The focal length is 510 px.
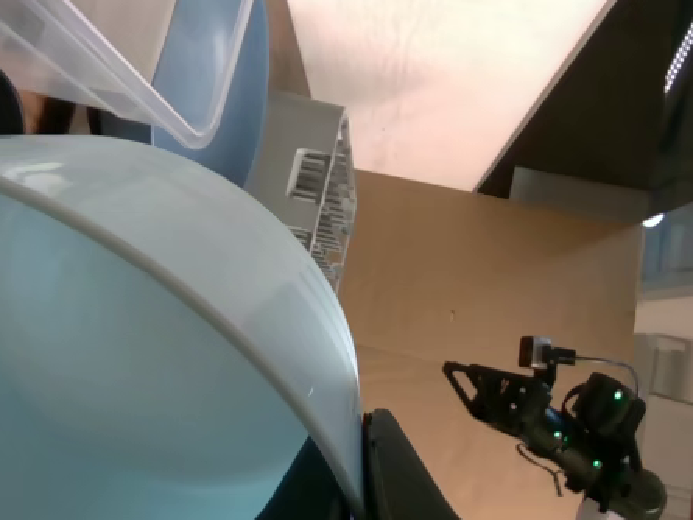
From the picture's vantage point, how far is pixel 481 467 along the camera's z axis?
1.128 meters

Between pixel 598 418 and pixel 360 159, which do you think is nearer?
pixel 598 418

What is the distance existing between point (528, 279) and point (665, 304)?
1507 millimetres

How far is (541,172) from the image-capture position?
3.981 feet

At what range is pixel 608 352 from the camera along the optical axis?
1.143 metres

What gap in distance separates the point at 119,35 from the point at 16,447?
0.609 feet

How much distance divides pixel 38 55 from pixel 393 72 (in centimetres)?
67.0

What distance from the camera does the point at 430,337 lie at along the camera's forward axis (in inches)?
46.14

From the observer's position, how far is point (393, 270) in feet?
3.928

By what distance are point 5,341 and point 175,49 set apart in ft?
0.512

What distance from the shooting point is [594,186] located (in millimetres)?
1218

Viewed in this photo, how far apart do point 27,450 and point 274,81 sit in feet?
1.979

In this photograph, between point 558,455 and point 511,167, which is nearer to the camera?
point 558,455

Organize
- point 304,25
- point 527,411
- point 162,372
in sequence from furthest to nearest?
point 304,25
point 527,411
point 162,372

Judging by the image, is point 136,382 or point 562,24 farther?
point 562,24

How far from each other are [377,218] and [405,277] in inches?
6.18

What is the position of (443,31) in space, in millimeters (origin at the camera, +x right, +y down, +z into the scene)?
(123, -291, 639)

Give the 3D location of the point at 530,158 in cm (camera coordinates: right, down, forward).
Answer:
(42.8, -23.7, 116.9)

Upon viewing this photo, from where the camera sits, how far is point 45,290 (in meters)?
0.119

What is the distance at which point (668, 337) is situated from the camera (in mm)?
2827

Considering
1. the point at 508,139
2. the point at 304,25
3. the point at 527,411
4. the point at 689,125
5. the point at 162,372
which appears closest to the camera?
the point at 162,372

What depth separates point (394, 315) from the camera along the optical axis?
1.183m

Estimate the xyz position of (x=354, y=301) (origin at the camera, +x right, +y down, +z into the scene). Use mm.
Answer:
(19, 97, 1194)
